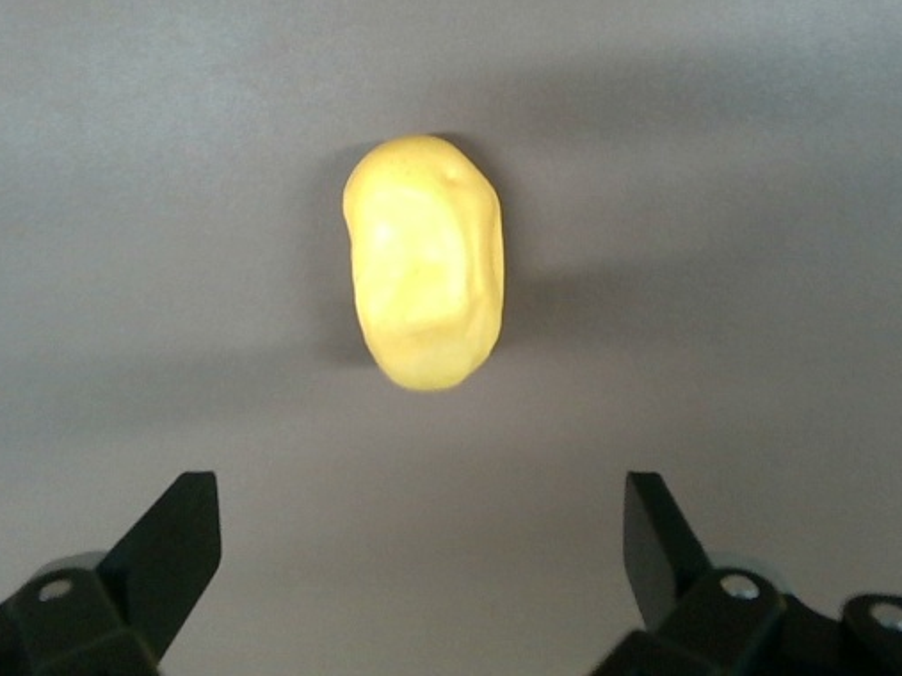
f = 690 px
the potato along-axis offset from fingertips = 0.07 m
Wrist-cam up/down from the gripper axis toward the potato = up
